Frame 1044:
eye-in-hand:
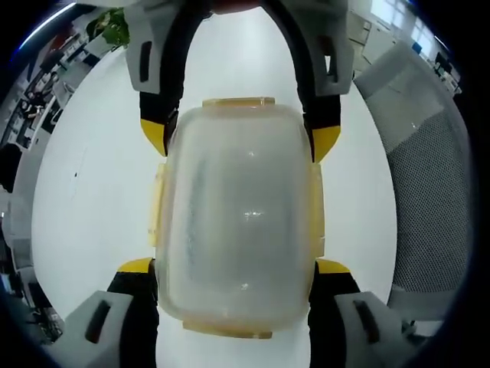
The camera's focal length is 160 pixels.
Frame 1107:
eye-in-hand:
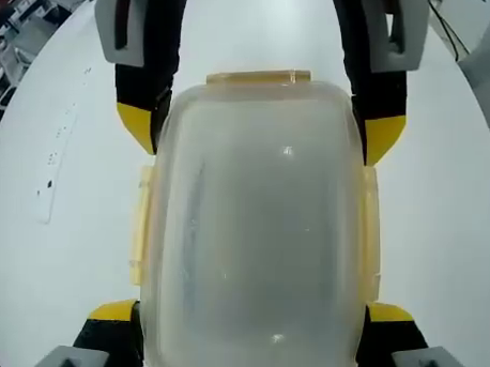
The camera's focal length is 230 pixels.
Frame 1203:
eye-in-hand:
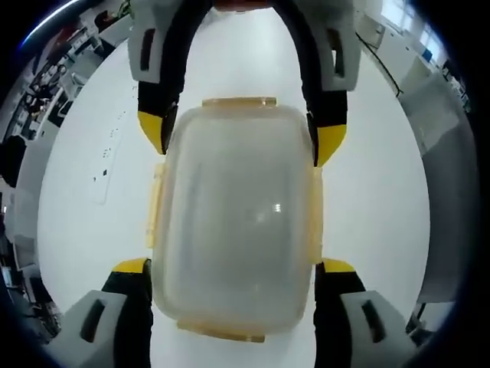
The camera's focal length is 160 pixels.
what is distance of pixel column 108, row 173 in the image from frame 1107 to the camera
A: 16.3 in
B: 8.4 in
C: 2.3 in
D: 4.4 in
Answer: B
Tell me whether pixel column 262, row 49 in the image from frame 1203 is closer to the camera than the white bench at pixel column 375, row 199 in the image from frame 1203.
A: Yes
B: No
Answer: B
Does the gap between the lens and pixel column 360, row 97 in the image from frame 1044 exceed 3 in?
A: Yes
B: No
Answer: A
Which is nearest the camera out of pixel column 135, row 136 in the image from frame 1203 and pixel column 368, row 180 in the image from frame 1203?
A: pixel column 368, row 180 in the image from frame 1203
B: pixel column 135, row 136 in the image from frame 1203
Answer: A
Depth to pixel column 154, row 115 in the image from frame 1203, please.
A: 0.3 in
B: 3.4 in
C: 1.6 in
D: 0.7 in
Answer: B
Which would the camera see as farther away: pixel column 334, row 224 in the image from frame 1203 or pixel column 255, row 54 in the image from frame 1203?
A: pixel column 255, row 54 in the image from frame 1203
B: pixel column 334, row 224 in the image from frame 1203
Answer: A
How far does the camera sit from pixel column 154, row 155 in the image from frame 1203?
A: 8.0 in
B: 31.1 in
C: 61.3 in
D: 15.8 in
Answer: A
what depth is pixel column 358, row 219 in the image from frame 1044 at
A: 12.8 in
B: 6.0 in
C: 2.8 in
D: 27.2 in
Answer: B
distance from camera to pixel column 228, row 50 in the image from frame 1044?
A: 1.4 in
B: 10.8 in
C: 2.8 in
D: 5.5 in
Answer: B
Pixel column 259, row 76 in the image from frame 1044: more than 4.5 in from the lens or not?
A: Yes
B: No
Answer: A
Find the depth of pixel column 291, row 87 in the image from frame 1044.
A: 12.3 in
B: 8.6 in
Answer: B
